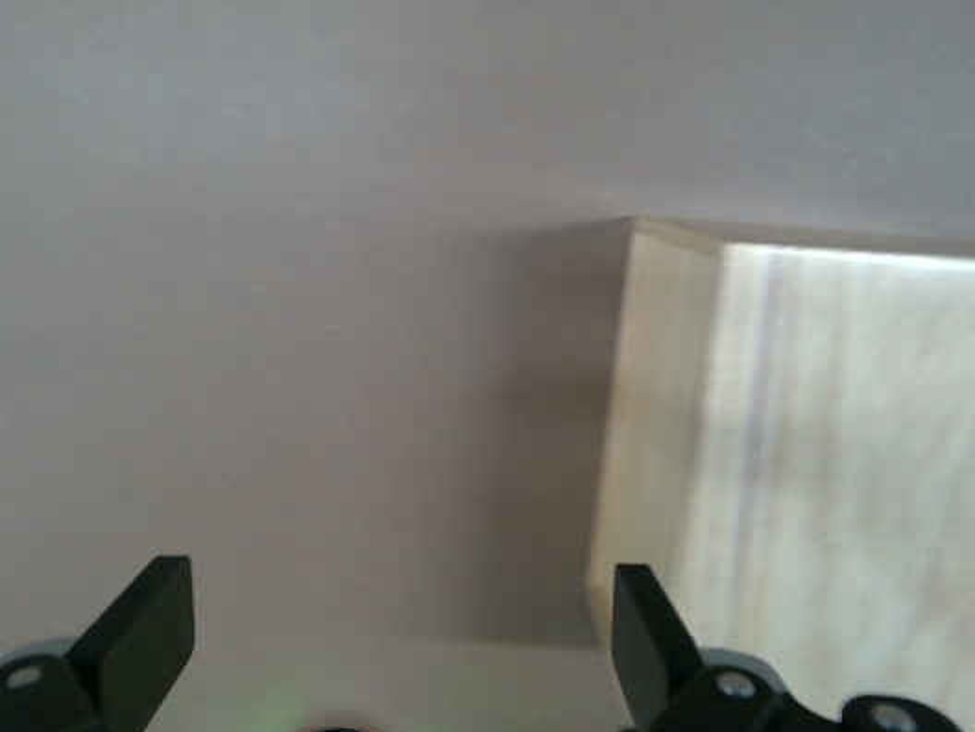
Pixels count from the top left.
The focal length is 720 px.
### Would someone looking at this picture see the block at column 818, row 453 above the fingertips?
yes

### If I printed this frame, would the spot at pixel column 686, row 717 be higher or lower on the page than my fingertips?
lower

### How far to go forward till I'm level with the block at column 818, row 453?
24.3 centimeters

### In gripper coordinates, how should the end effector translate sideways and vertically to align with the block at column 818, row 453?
22.2 centimeters to the right; 2.8 centimeters down

